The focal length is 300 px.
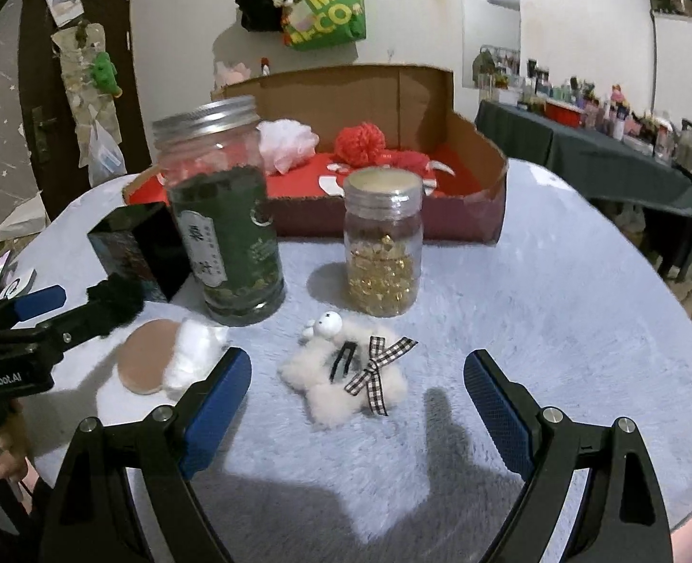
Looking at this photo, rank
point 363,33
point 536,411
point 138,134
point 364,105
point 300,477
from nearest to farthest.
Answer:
point 536,411 < point 300,477 < point 364,105 < point 363,33 < point 138,134

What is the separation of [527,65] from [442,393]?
154.0cm

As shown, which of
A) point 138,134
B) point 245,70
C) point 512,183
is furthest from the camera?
point 138,134

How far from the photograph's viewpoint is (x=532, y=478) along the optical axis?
44mm

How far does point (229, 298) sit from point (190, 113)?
100 millimetres

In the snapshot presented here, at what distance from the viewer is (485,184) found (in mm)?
221

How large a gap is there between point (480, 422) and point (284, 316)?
0.405ft

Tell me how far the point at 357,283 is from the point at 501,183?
0.124 metres

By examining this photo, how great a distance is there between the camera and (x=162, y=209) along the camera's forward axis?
0.574ft

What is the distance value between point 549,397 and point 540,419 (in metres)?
0.075

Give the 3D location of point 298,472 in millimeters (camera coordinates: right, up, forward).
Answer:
(-20, -80, 104)

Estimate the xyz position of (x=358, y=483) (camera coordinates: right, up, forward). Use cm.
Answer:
(0.4, -8.2, 9.9)

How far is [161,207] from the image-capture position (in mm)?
174

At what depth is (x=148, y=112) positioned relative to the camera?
1.219 m

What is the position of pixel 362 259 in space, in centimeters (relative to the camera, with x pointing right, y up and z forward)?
(0.9, 1.2, 15.4)

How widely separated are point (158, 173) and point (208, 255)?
23.1cm

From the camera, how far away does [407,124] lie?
386 mm

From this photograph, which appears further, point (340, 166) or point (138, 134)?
point (138, 134)

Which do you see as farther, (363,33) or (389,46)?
(389,46)

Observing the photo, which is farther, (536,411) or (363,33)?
(363,33)

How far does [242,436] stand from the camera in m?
0.117

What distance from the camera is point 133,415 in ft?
0.393

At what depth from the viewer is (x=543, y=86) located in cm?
80.3
